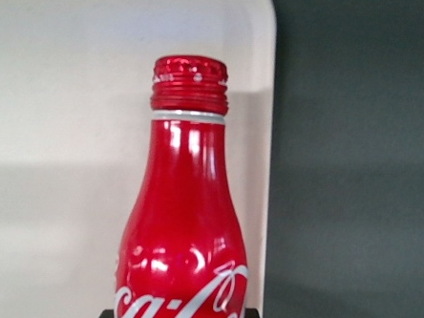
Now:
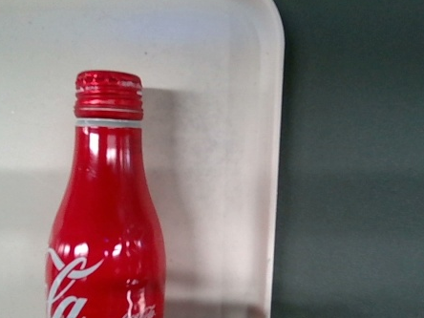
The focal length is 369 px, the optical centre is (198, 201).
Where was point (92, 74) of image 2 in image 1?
moved
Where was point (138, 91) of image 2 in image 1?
moved
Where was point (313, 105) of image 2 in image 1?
[304, 89]
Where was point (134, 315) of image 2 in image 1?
moved
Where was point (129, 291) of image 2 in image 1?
moved
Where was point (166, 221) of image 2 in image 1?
hidden
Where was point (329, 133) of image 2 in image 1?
[320, 116]
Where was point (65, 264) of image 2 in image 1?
moved
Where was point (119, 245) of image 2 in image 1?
moved
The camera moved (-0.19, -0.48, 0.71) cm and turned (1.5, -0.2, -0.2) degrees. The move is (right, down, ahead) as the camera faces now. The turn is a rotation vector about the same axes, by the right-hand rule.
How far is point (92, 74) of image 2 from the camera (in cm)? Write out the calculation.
Same point in image 1: it moved, so can't triangulate
Estimated depth ~ 14.3 cm
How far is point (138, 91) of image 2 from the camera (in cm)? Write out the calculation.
Same point in image 1: it moved, so can't triangulate
Estimated depth ~ 15.2 cm
